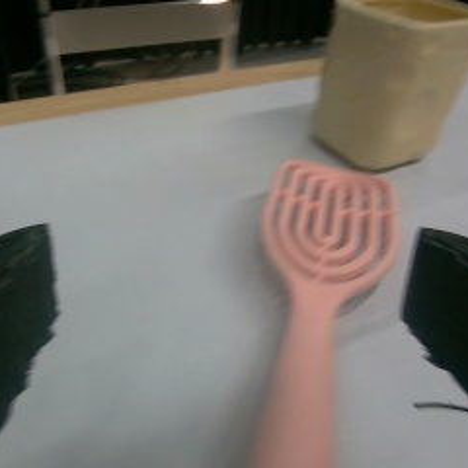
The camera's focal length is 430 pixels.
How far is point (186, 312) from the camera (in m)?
0.223
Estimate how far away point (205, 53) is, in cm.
210.1
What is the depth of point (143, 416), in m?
0.181
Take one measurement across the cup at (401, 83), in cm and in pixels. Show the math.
Actual span ≈ 9.5 cm
Edge pixels: (325, 68), (457, 94)
Span in the image = √((457 - 325)² + (94 - 68)²) = 135 px
